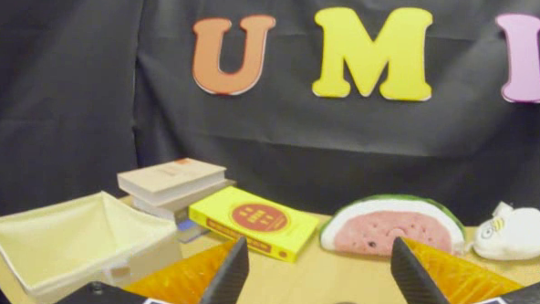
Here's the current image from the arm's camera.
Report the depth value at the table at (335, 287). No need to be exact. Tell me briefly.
466 millimeters or so.
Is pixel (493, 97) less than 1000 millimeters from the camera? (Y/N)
Y
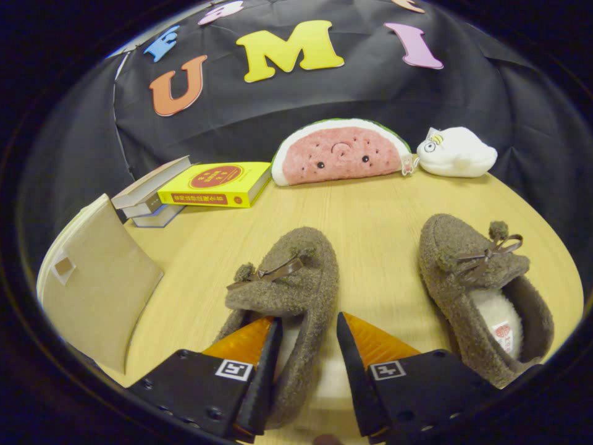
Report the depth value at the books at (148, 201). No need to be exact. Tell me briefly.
413 millimeters or so.
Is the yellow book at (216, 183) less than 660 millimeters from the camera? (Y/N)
Y
